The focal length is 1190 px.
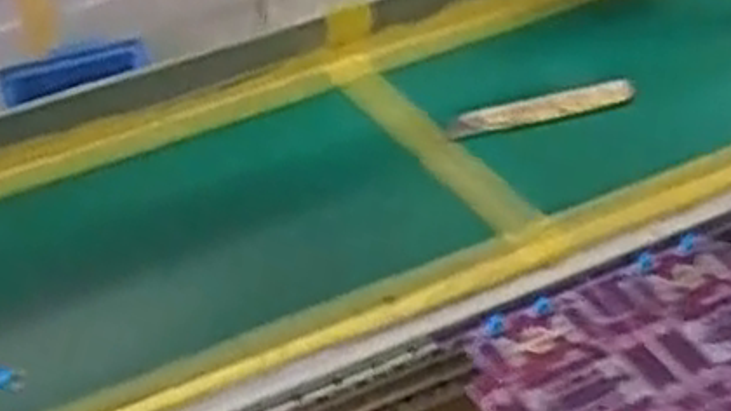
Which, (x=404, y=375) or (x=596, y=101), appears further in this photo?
(x=596, y=101)

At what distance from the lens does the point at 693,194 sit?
61.5 cm

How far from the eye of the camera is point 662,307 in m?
0.561

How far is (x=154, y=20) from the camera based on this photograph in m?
0.789

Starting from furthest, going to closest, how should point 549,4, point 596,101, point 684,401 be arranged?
point 549,4 > point 596,101 > point 684,401

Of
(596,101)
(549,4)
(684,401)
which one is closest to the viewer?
(684,401)

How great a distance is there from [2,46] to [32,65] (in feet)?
0.077

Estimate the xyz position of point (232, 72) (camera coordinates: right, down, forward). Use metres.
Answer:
(-0.076, -0.076, 0.675)

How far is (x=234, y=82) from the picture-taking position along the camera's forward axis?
2.213 feet

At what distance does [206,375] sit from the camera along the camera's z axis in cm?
50.6

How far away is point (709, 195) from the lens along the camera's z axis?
616 mm

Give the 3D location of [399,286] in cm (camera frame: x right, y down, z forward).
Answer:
(1.5, 3.7, 55.3)

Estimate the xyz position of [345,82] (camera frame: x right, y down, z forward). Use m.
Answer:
(-0.012, -0.072, 0.706)

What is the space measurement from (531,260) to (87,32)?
1.150 feet

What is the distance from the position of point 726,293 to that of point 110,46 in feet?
1.369

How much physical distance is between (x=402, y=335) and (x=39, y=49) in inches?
13.50

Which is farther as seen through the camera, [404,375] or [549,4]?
[549,4]

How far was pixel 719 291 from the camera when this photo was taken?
1.871ft

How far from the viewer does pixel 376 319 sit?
540 mm

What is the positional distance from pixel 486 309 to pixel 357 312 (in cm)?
6.0

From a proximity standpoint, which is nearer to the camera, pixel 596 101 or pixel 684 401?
pixel 684 401

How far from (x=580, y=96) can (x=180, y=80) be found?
0.720 feet

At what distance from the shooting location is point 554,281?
1.867ft
